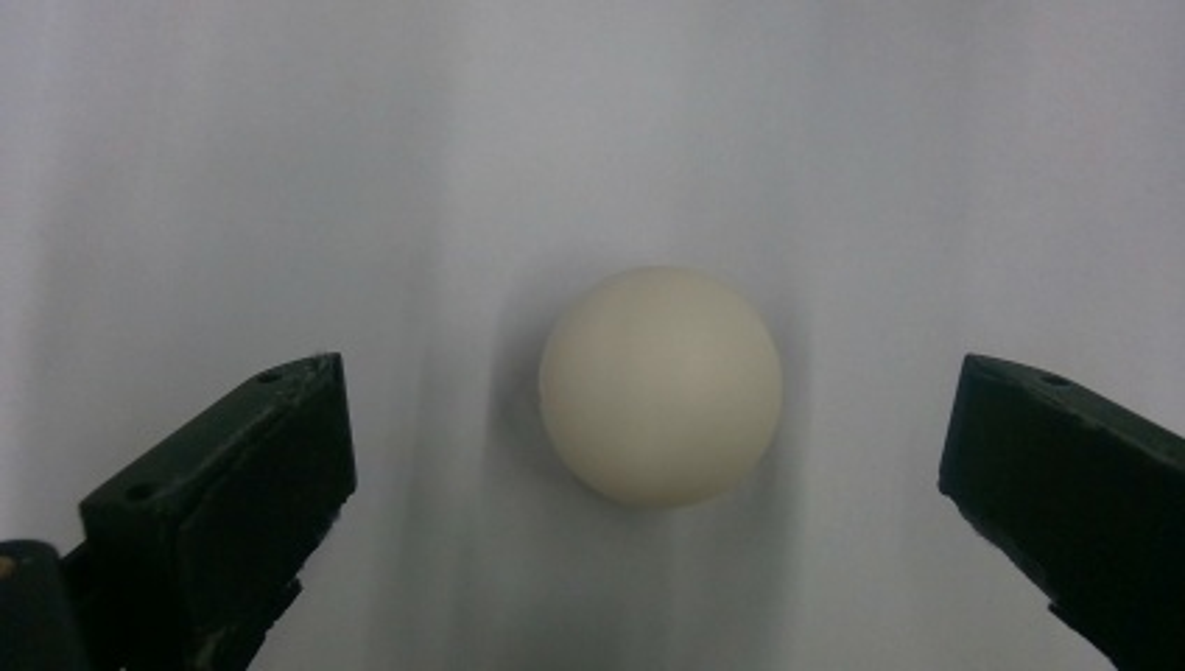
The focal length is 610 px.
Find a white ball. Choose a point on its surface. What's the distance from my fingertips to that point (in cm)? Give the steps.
Where the fingertips would meet: at (644, 376), depth ≈ 11.4 cm
White ball: at (660, 376), depth ≈ 8.9 cm
Ahead = object depth - fingertip depth = 8.9 - 11.4 = -2.5 cm
Right of the fingertips ≈ 0.0 cm
Down from the fingertips ≈ -0.2 cm
Distance = √(ahead² + right² + down²) = √((-2.5)² + 0.0² + (-0.2)²) = 2.5 cm
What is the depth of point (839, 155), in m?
0.134
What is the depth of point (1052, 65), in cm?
13.8
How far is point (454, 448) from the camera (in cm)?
12.5
